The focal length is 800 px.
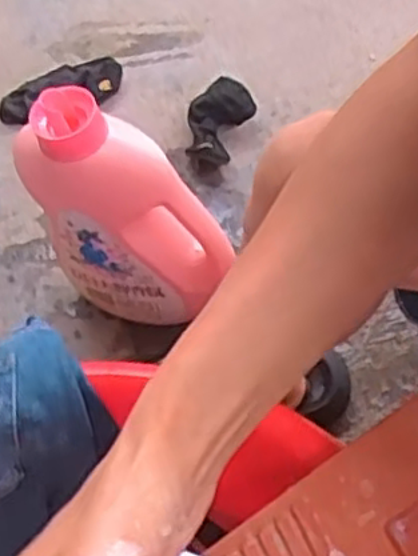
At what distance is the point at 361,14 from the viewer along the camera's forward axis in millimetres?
1093

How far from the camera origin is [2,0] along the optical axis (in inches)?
46.68

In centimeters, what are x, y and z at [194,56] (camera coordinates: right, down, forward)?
(-2.0, -30.8, 108.7)

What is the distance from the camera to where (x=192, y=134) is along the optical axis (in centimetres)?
99.4

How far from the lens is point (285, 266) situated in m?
0.323

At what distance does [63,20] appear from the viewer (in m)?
1.171

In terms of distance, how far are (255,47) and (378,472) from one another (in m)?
0.723

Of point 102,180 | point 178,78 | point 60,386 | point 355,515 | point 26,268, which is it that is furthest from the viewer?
point 178,78

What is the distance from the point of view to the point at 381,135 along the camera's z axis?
33.0 cm

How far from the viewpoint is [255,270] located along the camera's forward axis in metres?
0.323

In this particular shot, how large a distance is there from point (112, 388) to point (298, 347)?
33.6 cm

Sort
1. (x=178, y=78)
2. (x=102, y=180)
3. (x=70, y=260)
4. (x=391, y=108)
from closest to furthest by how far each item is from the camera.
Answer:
1. (x=391, y=108)
2. (x=102, y=180)
3. (x=70, y=260)
4. (x=178, y=78)

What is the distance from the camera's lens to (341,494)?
0.518 meters

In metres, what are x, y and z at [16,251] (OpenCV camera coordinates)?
(-0.236, -0.034, 0.984)

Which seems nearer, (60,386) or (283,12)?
(60,386)

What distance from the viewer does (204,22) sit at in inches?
44.19

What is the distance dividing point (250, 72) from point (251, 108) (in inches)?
4.50

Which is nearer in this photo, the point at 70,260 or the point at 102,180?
the point at 102,180

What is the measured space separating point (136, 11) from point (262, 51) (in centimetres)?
21.8

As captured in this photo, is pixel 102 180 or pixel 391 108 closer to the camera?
pixel 391 108

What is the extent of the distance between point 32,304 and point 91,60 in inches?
15.46

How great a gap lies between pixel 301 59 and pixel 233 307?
0.821m

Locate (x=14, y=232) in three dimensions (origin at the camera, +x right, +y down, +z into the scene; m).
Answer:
(-0.243, -0.057, 0.999)
